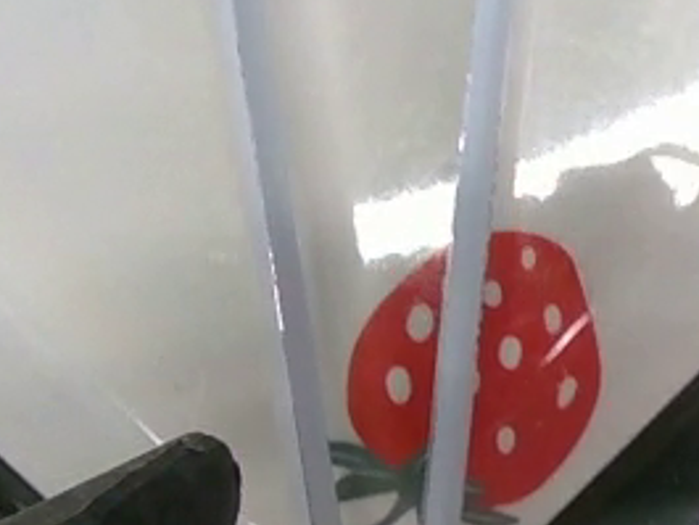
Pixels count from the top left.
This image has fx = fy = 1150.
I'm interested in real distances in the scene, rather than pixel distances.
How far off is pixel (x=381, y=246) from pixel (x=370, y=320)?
About 1.4 cm
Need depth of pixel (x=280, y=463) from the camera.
About 21.8 cm
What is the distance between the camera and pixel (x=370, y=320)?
About 21.5 cm
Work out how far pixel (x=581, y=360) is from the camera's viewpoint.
About 20.5 cm
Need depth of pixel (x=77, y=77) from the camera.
About 22.4 cm
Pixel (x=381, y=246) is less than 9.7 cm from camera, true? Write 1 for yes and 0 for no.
0
